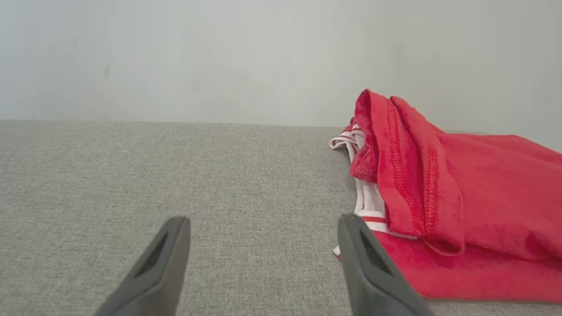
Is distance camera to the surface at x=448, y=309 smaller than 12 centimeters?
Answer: no
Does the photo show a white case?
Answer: no
